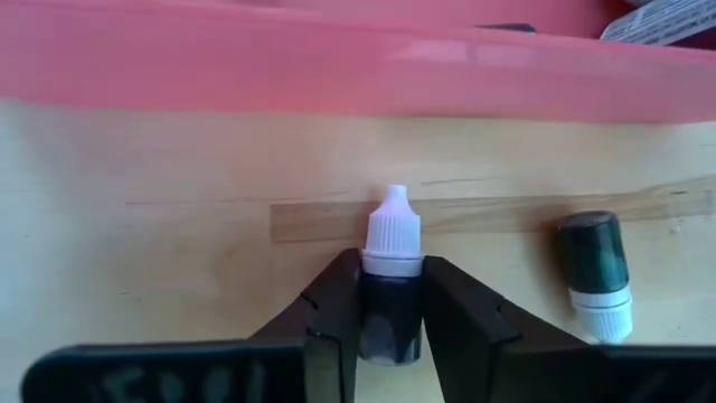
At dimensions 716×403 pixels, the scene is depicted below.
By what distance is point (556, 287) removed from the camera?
0.367 ft

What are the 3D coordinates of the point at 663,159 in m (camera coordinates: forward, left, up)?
(0.118, -0.100, 0.015)

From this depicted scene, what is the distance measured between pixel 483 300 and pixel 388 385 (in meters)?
0.045

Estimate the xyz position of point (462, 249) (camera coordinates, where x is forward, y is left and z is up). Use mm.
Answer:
(105, -29, -13)

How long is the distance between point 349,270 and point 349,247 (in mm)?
11

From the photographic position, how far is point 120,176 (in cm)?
8.7

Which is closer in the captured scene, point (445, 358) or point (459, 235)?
point (445, 358)

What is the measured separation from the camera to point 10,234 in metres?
0.083

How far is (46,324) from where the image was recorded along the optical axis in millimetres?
85

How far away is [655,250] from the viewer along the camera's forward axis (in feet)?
0.390

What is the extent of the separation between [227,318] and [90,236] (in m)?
0.038

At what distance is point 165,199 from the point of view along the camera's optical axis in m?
0.089

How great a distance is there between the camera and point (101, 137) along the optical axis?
0.281 ft

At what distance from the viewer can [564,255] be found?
108 mm

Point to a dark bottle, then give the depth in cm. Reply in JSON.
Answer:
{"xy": [389, 302], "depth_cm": 9.1}
